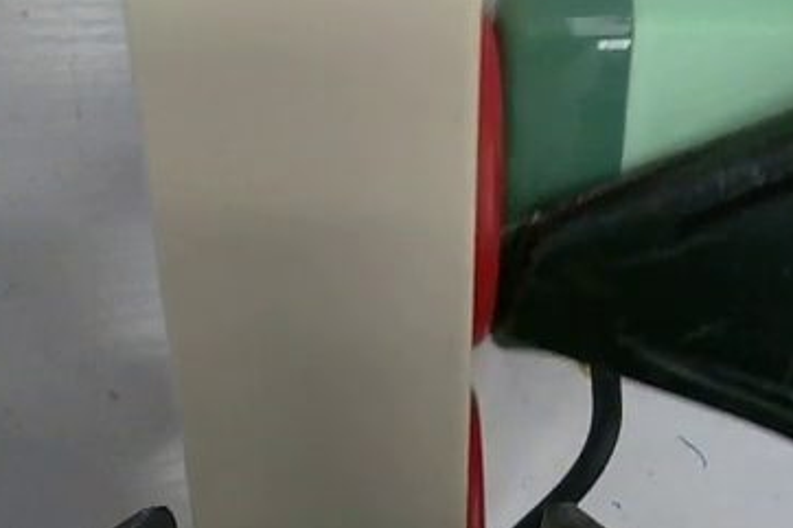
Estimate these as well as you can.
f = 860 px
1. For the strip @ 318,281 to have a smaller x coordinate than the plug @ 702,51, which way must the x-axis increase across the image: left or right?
right
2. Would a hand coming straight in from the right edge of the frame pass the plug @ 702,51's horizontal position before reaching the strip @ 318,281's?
yes
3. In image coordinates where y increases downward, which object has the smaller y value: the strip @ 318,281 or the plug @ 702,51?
the plug
